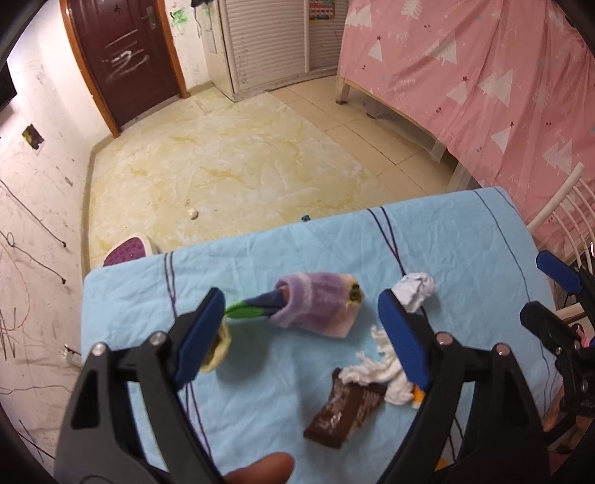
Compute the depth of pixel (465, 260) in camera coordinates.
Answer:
It's about 19.6 cm away.
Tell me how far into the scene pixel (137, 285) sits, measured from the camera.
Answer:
I'd estimate 18.0 cm.
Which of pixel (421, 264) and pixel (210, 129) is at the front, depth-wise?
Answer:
Going with pixel (421, 264).
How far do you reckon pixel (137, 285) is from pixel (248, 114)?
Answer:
Roughly 176.4 cm in a straight line.
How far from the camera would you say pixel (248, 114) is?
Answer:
160.4 cm, roughly.
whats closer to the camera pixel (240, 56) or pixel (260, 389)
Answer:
It's pixel (260, 389).
